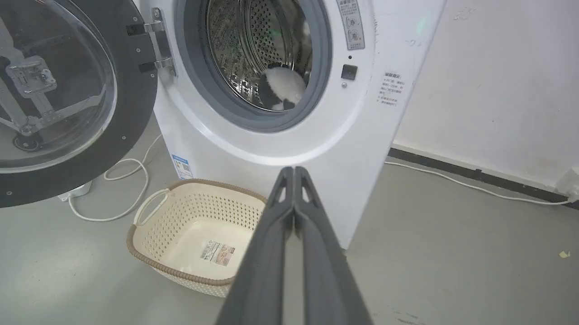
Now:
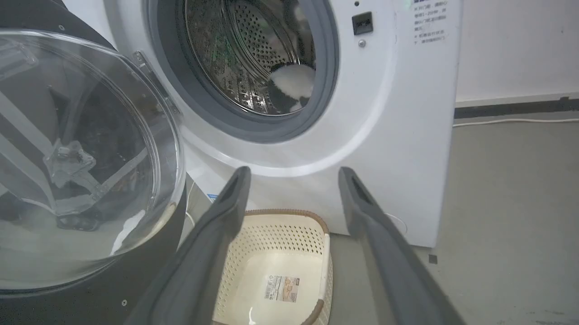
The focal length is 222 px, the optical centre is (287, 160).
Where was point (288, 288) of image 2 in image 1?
[223, 253]
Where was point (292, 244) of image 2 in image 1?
[237, 219]
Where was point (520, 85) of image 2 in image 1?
[452, 149]
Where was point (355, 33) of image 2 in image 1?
[342, 76]
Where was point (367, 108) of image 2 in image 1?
[332, 131]
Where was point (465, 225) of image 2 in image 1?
[375, 240]
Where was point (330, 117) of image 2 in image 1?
[303, 127]
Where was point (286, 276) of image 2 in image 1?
[224, 243]
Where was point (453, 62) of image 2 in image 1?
[396, 123]
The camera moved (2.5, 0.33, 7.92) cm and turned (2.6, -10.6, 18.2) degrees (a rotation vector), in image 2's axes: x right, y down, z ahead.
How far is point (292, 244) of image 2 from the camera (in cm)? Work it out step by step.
Match in image 1: (237, 219)
Lens distortion: small
With the camera's turn undone = (237, 219) rotated by (-2.6, 10.6, -18.2) degrees = (300, 235)
Shift in y = 235 − 244 = -9 px, too small to triangulate
Depth by eye ≈ 57.3 cm
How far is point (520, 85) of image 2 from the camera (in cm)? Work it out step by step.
Match in image 1: (452, 149)
Lens distortion: too large to triangulate
Depth by eye ≈ 63.9 cm
